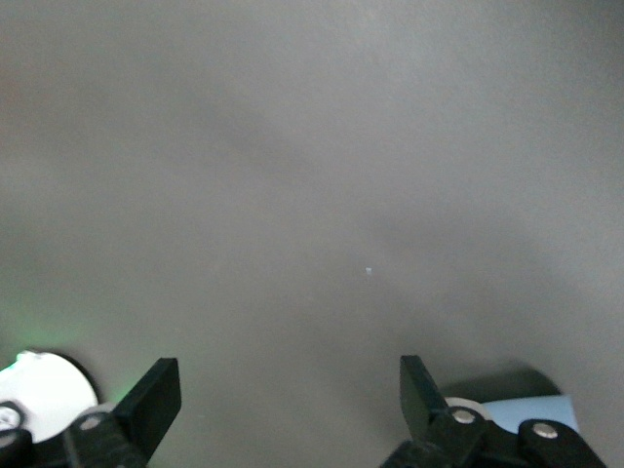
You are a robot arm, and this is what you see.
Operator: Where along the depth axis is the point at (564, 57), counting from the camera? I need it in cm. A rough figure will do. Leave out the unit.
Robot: 29
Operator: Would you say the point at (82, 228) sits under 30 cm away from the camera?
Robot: no
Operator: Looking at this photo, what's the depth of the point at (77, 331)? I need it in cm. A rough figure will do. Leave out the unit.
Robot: 58
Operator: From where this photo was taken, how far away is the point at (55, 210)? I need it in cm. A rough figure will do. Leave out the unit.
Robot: 53
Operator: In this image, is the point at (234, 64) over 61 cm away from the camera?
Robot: no
